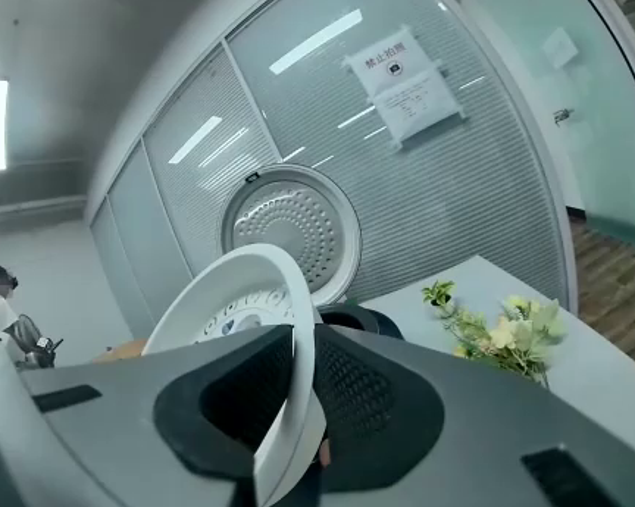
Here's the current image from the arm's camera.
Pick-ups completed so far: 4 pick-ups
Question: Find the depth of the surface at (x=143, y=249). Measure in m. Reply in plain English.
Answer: The camera sees the surface at (x=143, y=249) at a depth of 1.786 m.

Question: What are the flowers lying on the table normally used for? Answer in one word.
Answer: Decoration

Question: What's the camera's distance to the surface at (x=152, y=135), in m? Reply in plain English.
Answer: The image puts the surface at (x=152, y=135) at a depth of 1.350 m.

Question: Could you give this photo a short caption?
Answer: Gripper holding a white basket

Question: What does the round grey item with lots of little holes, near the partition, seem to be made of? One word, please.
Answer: Metal

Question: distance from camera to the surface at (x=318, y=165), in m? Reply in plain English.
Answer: The image puts the surface at (x=318, y=165) at a depth of 1.002 m.

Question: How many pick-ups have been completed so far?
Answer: So far, 4 pick-ups have been completed.

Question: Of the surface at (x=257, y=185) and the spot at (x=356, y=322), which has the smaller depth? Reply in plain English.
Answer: Measured from the camera, the closer of the surface at (x=257, y=185) and the spot at (x=356, y=322) is the spot at (x=356, y=322).

